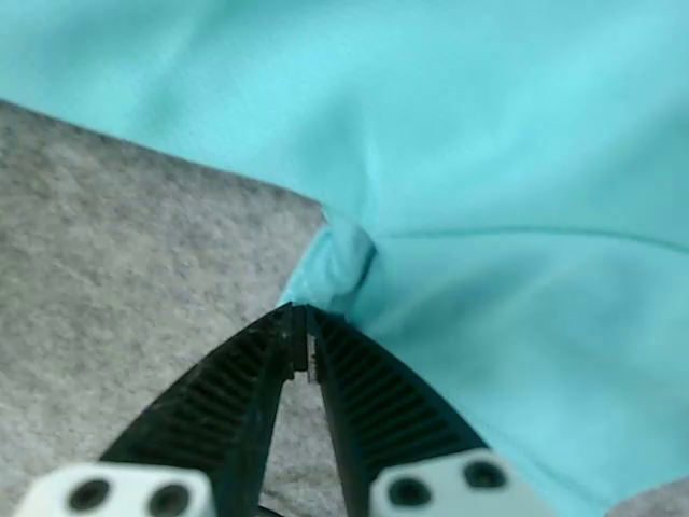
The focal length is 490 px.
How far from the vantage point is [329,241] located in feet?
0.392

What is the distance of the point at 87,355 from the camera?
0.148 meters

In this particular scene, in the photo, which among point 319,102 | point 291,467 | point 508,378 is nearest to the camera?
point 319,102

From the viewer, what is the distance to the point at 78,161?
0.384 ft

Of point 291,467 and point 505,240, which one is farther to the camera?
point 291,467

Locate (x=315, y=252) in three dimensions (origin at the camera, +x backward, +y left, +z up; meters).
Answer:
(-0.122, 0.006, 0.000)

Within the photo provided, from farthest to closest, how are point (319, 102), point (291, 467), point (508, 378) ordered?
point (291, 467), point (508, 378), point (319, 102)

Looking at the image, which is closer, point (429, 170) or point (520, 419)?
point (429, 170)

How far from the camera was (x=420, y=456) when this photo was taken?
0.269ft

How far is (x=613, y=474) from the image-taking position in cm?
14.9

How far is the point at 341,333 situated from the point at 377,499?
0.155 feet

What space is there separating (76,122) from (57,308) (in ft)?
0.202

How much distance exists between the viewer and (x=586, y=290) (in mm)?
120

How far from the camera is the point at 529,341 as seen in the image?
0.130 m

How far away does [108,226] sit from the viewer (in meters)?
0.125

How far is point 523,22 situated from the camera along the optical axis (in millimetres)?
91

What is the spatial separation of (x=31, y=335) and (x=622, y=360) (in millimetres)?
166

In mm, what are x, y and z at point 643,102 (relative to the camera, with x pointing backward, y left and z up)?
(-97, -60, 29)

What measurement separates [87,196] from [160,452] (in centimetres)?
7.0

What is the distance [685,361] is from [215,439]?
0.388ft

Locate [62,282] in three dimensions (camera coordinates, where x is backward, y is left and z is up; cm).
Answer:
(-13.5, 7.6, -0.9)

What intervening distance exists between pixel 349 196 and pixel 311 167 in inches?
0.43

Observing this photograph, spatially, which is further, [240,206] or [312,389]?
[312,389]
